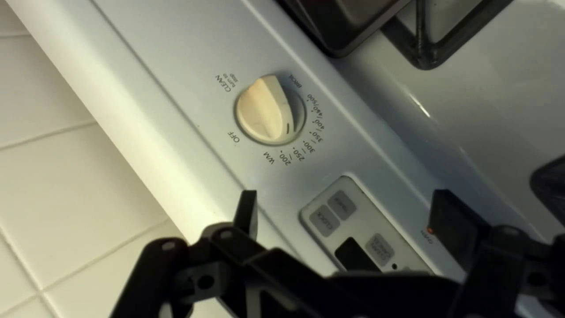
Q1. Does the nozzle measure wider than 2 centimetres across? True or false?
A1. True

